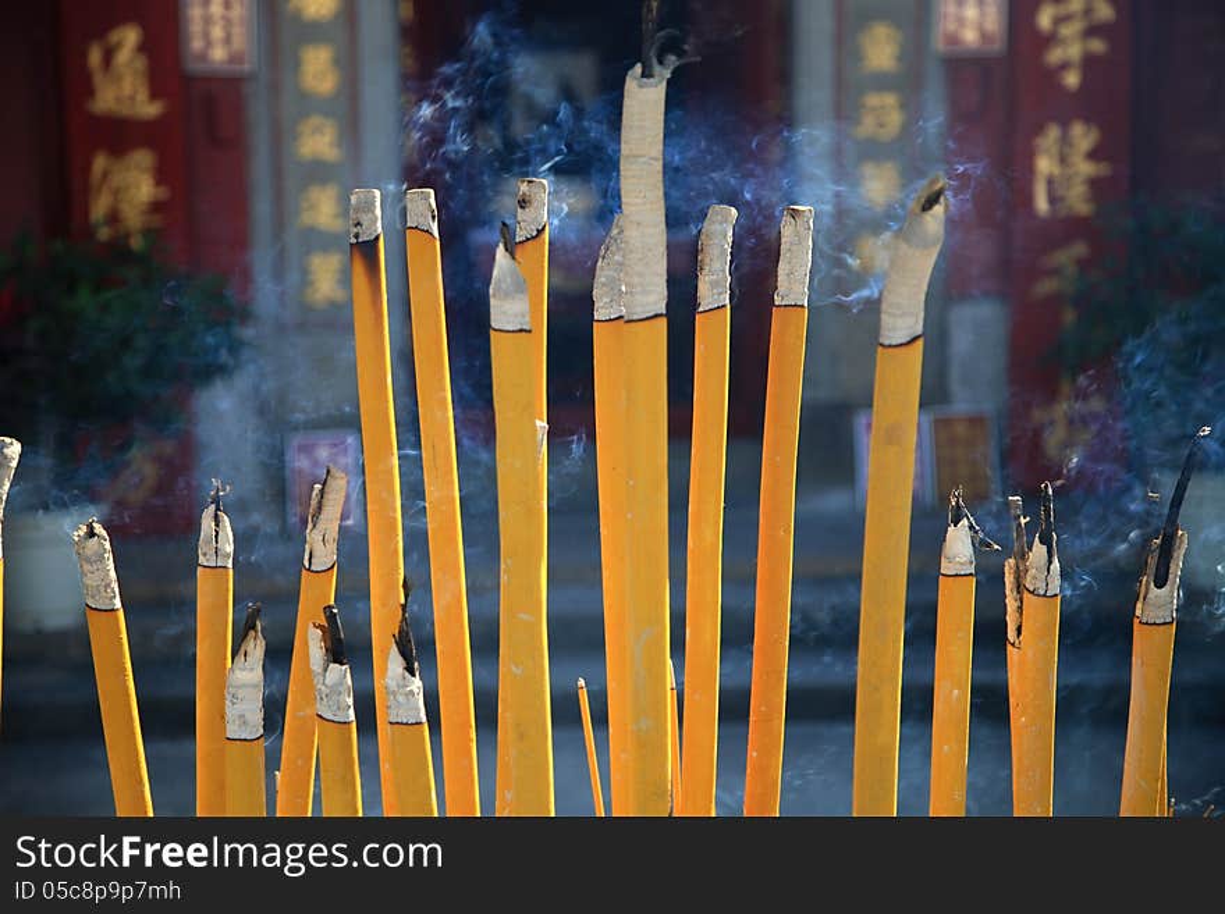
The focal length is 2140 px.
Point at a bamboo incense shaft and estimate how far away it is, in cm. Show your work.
Position in the image: (643, 438)
Endpoints: (638, 66), (649, 811)
Apparent size = sqrt((649 - 638)^2 + (811 - 66)^2) = 745 px
Real size ≈ 22.6 cm
Distance from the camera = focal length * real size / apparent size = 2140 * 22.6 / 745 = 64.9 cm
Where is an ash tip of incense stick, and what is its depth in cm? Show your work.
Position in the image: (716, 258)
Endpoints: (709, 310), (720, 203)
Apparent size = sqrt((720 - 709)^2 + (310 - 203)^2) = 108 px
Real size ≈ 3.4 cm
Distance from the camera = focal length * real size / apparent size = 2140 * 3.4 / 108 = 67.4 cm
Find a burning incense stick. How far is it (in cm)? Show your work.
Position in the image: (891, 504)
Endpoints: (869, 810), (936, 175)
Apparent size = sqrt((936 - 869)^2 + (810 - 175)^2) = 639 px
Real size ≈ 20.0 cm
Distance from the camera = focal length * real size / apparent size = 2140 * 20.0 / 639 = 67.0 cm
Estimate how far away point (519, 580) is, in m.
0.662
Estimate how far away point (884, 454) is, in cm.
66.8
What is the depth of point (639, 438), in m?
0.650
